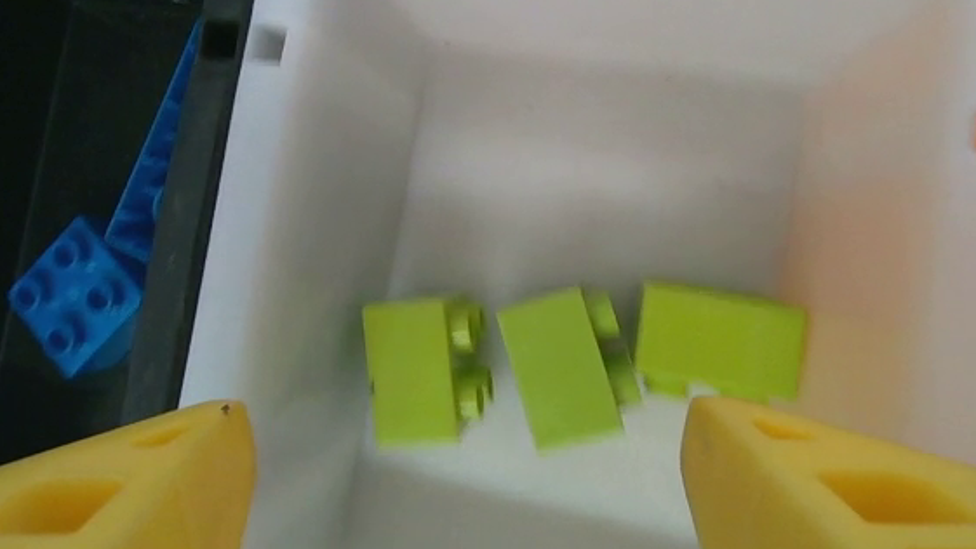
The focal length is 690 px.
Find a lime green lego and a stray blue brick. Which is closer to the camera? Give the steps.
Lime green lego: at (735, 344), depth ≈ 14.0 cm
Stray blue brick: at (77, 297), depth ≈ 18.5 cm
Compare the depths: 14.0 < 18.5
Closer: lime green lego
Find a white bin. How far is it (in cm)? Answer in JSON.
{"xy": [545, 79], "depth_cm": 18.2}
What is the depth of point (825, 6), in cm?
12.2
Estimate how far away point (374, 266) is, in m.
0.17
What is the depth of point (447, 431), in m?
0.15
